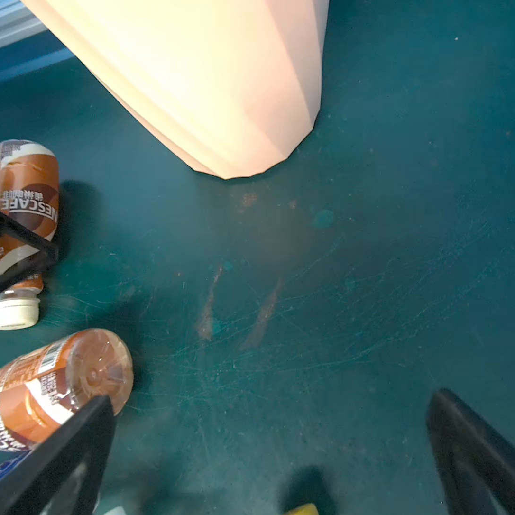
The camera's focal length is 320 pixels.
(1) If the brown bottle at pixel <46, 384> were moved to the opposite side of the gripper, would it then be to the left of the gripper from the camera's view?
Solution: no
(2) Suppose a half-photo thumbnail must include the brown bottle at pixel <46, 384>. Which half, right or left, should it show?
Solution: left
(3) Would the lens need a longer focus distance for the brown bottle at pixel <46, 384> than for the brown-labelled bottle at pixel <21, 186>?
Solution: no
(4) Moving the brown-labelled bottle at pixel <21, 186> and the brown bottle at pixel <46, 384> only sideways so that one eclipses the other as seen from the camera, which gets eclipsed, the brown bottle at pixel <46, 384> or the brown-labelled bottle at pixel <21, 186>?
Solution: the brown-labelled bottle
